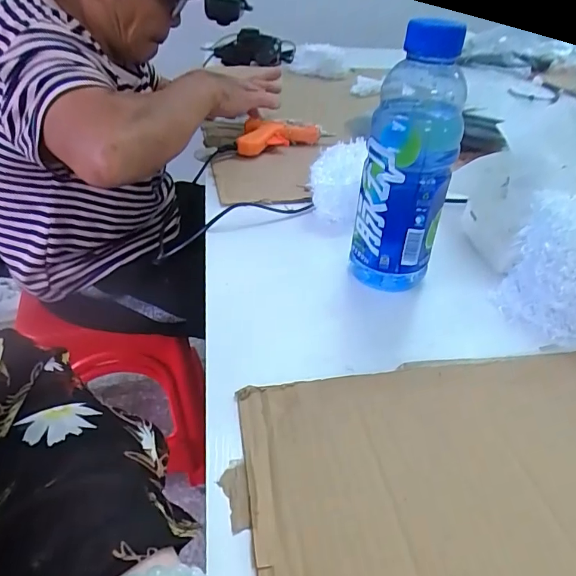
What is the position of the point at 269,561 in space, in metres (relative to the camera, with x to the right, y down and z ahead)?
(-0.009, 0.133, 0.225)

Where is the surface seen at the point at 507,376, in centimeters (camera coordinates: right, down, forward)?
(15.7, 6.4, 33.2)

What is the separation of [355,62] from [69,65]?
888 mm

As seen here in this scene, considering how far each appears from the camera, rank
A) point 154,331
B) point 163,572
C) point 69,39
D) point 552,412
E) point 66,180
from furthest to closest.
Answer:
point 154,331 → point 66,180 → point 69,39 → point 552,412 → point 163,572

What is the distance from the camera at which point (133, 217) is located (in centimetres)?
75.3

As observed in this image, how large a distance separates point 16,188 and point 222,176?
0.306 m

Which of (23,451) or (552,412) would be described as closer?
(23,451)

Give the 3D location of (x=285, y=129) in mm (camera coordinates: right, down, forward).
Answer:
(-3, -250, 728)

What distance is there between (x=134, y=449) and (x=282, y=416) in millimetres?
95

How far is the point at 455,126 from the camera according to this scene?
1.157 ft

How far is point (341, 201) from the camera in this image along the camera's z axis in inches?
20.14

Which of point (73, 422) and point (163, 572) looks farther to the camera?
point (73, 422)

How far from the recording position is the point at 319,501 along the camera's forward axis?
25.0 cm

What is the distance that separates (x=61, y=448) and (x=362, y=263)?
11.06 inches

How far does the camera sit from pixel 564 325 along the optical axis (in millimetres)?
372

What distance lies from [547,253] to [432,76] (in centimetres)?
16.9

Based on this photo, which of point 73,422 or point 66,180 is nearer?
point 73,422

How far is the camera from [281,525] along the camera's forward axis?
0.239 metres

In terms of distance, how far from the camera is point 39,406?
0.744 feet

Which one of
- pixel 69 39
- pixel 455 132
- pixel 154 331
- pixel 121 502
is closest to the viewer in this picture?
pixel 121 502

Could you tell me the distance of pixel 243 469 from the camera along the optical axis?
26.7 centimetres

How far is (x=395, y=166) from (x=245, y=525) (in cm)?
26.7

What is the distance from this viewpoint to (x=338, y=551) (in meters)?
0.232
